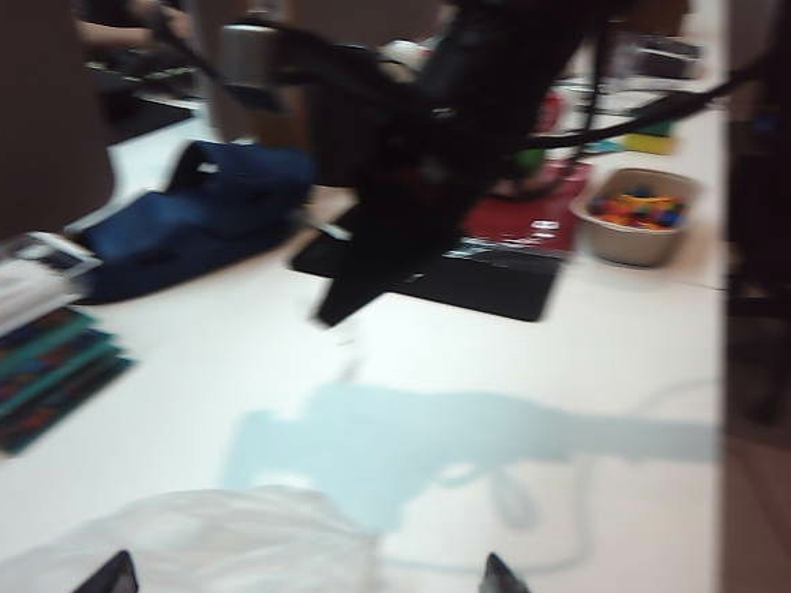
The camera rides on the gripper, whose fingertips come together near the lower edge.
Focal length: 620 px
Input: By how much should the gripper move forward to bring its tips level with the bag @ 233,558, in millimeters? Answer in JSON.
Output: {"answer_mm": 206}
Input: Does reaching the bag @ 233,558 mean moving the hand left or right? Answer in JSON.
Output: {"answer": "left"}
